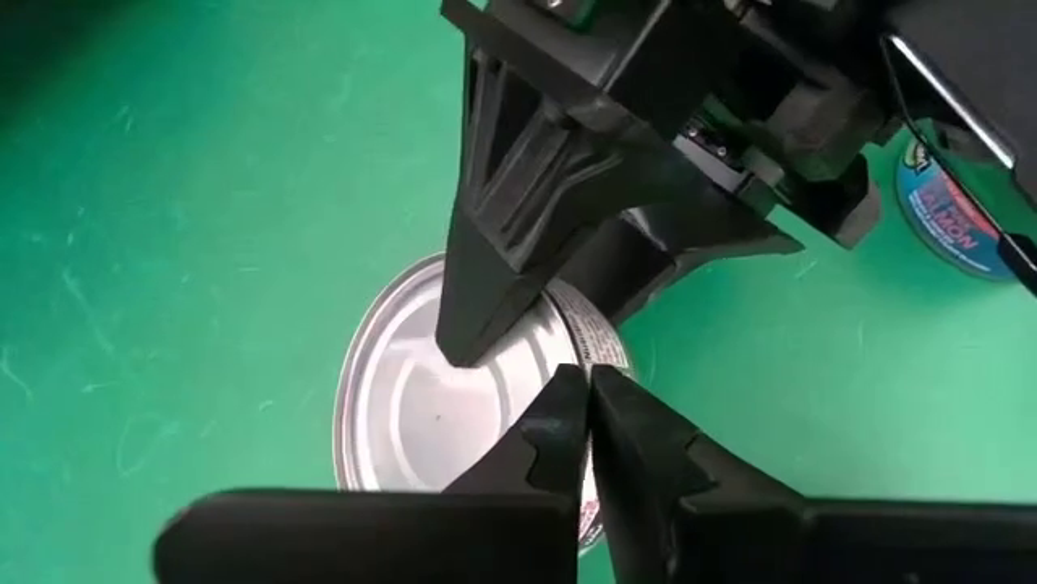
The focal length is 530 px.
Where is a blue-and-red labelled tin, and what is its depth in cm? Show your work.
Location: (956, 232)
Opposite edges: (898, 161), (996, 280)
Apparent span = √((996 - 898)² + (280 - 161)²) = 154 px
Actual span ≈ 6.4 cm
Distance = focal length · actual span / apparent span = 530 · 6.4 / 154 = 22.0 cm
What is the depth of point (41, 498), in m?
0.160
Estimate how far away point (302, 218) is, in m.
0.199
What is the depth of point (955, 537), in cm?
3.5
